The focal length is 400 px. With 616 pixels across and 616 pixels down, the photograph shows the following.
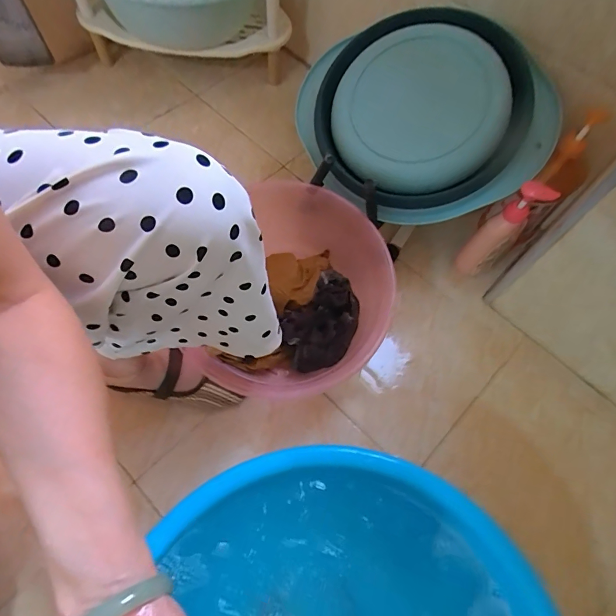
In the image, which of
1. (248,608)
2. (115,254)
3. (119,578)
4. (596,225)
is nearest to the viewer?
(119,578)

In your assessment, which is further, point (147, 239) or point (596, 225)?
point (596, 225)

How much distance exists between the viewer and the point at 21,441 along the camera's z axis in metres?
0.254

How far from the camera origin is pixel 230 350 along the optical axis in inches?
19.50

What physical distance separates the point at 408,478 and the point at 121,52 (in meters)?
1.065

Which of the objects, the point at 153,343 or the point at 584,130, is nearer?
the point at 153,343

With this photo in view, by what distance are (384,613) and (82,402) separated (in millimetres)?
408

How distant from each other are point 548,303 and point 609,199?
216 mm

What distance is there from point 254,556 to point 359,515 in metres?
0.128

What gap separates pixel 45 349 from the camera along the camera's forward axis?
0.869 ft

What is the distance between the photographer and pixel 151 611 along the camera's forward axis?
0.859 ft

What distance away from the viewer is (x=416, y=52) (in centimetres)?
63.1

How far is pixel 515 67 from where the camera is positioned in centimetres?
60.9

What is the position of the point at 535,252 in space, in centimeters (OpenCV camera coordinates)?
(36.9, -9.1, 65.2)

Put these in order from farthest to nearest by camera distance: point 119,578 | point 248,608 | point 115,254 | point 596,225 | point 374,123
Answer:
point 374,123
point 596,225
point 248,608
point 115,254
point 119,578

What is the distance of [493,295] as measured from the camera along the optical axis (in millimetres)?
748

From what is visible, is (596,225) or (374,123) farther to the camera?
(374,123)

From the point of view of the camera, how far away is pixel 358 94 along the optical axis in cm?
63.8

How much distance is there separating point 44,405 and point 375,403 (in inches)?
20.13

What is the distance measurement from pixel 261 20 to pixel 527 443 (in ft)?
3.340

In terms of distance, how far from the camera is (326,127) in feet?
2.331

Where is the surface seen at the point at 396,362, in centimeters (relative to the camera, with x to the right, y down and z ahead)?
(15.2, 9.3, 69.2)

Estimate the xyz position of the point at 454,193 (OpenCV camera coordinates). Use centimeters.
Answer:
(22.5, -17.7, 61.8)
